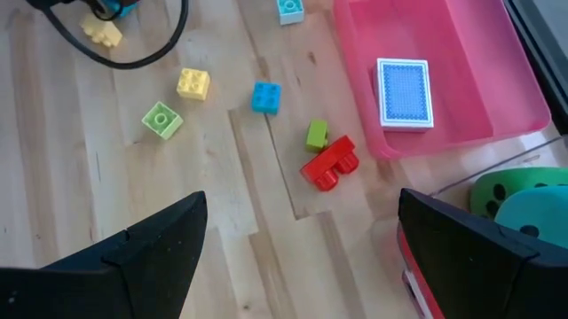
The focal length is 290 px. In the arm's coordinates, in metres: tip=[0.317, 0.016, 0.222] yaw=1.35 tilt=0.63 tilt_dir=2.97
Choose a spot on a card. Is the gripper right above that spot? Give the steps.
Card: at (404, 92)
Spot straight below the gripper: (299, 227)
Offset right in the picture ≈ 0.131 m
Offset up in the picture ≈ 0.161 m
Picture right, in the arm's axes = (cos(yaw), sin(yaw)) = (cos(1.35), sin(1.35)) = (0.219, 0.976)
Picture up, in the arm's axes = (-sin(yaw), cos(yaw)) = (-0.976, 0.219)
Move = offset right * picture right + offset up * picture up = 0.131 * (0.219, 0.976) + 0.161 * (-0.976, 0.219) = (-0.128, 0.163) m
Goal = tip + move = (0.317, 0.016) + (-0.128, 0.163) = (0.189, 0.179) m
Distance to move = sqrt((-0.128)^2 + 0.163^2) = 0.207 m
Lined up (within 0.02 m)? 0.207 >= 0.02, so no
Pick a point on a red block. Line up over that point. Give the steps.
Red block: at (328, 164)
Spot straight below the gripper: (299, 227)
Offset right in the picture ≈ 0.033 m
Offset up in the picture ≈ 0.067 m
Picture right, in the arm's axes = (cos(yaw), sin(yaw)) = (cos(1.35), sin(1.35)) = (0.219, 0.976)
Picture up, in the arm's axes = (-sin(yaw), cos(yaw)) = (-0.976, 0.219)
Move = offset right * picture right + offset up * picture up = 0.033 * (0.219, 0.976) + 0.067 * (-0.976, 0.219) = (-0.058, 0.047) m
Goal = tip + move = (0.317, 0.016) + (-0.058, 0.047) = (0.259, 0.063) m
Distance to move = sqrt((-0.058)^2 + 0.047^2) = 0.075 m
Lined up before the move (within 0.02 m)? 0.075 >= 0.02, so no
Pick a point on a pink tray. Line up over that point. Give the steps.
Pink tray: at (506, 106)
Spot straight below the gripper: (299, 227)
Offset right in the picture ≈ 0.255 m
Offset up in the picture ≈ 0.142 m
Picture right, in the arm's axes = (cos(yaw), sin(yaw)) = (cos(1.35), sin(1.35)) = (0.219, 0.976)
Picture up, in the arm's axes = (-sin(yaw), cos(yaw)) = (-0.976, 0.219)
Move = offset right * picture right + offset up * picture up = 0.255 * (0.219, 0.976) + 0.142 * (-0.976, 0.219) = (-0.083, 0.280) m
Goal = tip + move = (0.317, 0.016) + (-0.083, 0.280) = (0.234, 0.296) m
Distance to move = sqrt((-0.083)^2 + 0.280^2) = 0.292 m
Lined up before the move (within 0.02 m)? 0.292 >= 0.02, so no
